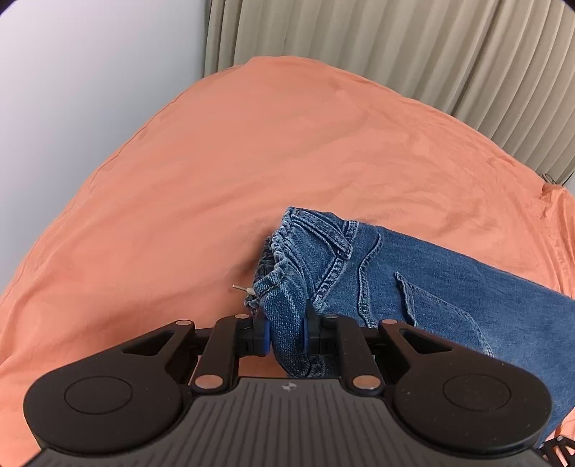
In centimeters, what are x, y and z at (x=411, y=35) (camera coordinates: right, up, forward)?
(52.8, 88.6, 81.3)

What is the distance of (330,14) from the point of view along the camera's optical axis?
81.6 cm

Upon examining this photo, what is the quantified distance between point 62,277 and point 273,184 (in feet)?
0.755

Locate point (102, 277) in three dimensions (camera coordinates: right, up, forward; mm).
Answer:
(-153, -29, 182)

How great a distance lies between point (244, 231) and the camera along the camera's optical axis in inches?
9.31

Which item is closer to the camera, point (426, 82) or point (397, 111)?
point (397, 111)

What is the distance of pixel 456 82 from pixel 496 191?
862 millimetres

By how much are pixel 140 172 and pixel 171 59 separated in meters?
0.899

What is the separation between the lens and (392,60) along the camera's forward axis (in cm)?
92.9

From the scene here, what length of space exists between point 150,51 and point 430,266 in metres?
1.034

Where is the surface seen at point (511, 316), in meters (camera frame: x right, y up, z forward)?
(0.284, -0.095, 0.246)

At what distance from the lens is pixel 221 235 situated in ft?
0.756

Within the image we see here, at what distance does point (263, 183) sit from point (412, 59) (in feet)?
3.664

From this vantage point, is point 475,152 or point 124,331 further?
point 475,152

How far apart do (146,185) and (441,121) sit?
2.156 feet

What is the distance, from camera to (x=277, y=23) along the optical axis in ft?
2.873

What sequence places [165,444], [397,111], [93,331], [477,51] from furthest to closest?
[477,51] → [397,111] → [93,331] → [165,444]

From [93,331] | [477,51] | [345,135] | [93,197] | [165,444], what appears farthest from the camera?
[477,51]

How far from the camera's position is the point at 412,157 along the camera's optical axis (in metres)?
0.394

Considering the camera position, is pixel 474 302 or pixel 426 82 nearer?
pixel 474 302

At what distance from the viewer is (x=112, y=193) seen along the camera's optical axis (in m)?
0.232

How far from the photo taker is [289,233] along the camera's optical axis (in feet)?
0.673

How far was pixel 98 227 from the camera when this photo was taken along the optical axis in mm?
207
